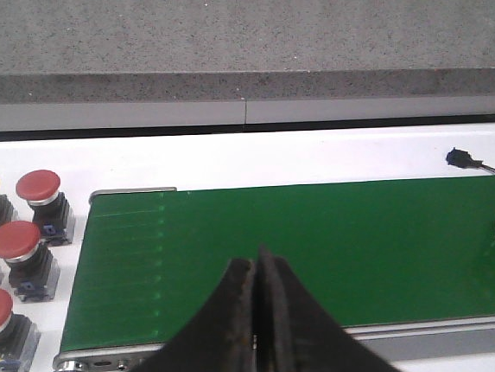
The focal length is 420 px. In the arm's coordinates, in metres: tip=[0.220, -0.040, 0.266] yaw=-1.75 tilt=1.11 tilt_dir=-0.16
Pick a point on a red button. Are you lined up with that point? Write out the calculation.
Red button: at (41, 184)
Spot straight below the gripper: below the picture
Error right in the picture ≈ -0.198 m
Error up in the picture ≈ 0.218 m
Picture right, in the arm's axes = (cos(yaw), sin(yaw)) = (cos(-1.75), sin(-1.75)) = (-0.178, -0.984)
Picture up, in the arm's axes = (-sin(yaw), cos(yaw)) = (0.984, -0.178)
Move = error right · picture right + error up · picture up = -0.198 · (-0.178, -0.984) + 0.218 · (0.984, -0.178) = (0.250, 0.156) m
Goal = tip + move = (0.220, -0.040) + (0.250, 0.156) = (0.470, 0.116) m
Length of the move = √(0.250² + 0.156²) = 0.295 m
Lined up (within 0.02 m)? 0.295 ≥ 0.02, so no
